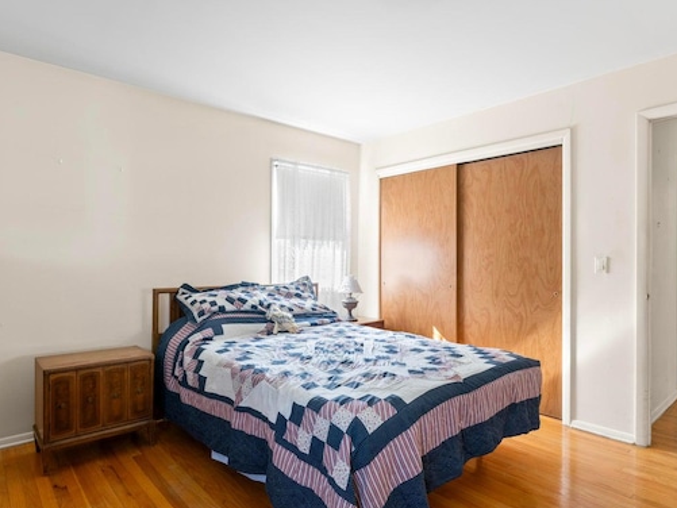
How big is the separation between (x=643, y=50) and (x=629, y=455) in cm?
251

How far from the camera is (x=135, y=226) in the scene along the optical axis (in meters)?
3.25

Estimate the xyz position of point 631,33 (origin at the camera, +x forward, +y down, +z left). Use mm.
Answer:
(2495, -1261, -1678)

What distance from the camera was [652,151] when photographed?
9.60 feet

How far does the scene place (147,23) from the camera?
2432 mm

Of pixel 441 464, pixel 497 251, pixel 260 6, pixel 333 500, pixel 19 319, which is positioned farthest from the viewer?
pixel 497 251

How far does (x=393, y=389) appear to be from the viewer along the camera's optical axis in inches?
73.5

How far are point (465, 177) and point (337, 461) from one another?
2.97 meters

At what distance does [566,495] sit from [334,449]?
141 cm

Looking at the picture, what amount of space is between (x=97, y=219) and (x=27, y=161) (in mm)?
532

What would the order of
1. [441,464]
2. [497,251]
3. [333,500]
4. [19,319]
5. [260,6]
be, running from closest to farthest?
[333,500] → [441,464] → [260,6] → [19,319] → [497,251]

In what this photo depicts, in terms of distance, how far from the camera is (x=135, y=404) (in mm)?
2730

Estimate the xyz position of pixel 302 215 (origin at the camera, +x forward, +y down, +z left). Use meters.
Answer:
(4.23, -0.37, 0.35)

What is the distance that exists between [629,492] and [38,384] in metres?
3.35

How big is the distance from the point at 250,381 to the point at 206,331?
0.84 metres

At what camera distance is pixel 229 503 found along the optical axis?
6.92 ft

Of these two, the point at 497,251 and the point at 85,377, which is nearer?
the point at 85,377

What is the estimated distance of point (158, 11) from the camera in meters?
2.32

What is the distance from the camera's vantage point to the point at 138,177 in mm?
3276

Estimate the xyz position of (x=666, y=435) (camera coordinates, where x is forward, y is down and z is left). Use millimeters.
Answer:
(2903, 1243, -2244)

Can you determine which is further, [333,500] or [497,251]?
[497,251]

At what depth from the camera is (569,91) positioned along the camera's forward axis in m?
3.20

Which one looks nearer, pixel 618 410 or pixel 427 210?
pixel 618 410
